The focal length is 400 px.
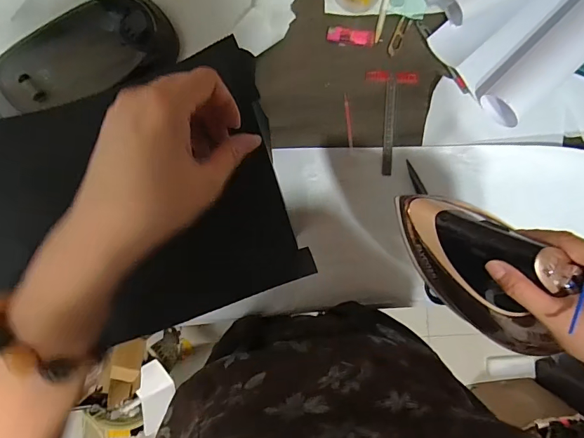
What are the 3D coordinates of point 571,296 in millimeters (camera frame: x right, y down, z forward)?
(218, 60, 312)

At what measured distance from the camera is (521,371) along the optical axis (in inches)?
51.95

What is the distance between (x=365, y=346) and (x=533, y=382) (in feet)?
4.024

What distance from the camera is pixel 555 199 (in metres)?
0.676

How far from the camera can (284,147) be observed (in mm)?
647

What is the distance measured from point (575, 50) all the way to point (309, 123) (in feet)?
1.383

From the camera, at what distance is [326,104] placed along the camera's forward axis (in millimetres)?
652

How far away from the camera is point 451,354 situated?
53.39 inches

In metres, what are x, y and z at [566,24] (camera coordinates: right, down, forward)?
(0.426, -0.302, 0.623)

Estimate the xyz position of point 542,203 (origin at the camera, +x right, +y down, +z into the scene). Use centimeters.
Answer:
(43.1, -2.7, 68.9)

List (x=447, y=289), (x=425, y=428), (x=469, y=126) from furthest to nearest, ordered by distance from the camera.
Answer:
(x=469, y=126), (x=447, y=289), (x=425, y=428)

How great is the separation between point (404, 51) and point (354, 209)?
10.68 inches

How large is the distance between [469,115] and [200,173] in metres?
0.547

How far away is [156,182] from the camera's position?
0.729ft

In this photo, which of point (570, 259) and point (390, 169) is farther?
point (390, 169)

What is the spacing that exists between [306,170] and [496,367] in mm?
1123

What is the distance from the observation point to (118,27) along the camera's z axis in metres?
0.629

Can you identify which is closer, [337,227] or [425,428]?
[425,428]

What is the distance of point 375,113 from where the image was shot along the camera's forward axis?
2.163 ft

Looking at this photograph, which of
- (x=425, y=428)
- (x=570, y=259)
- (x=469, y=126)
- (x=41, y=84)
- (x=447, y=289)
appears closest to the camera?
(x=425, y=428)

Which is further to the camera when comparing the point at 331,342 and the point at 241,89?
the point at 331,342

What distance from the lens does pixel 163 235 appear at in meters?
0.231

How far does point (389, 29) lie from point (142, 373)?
0.973 metres
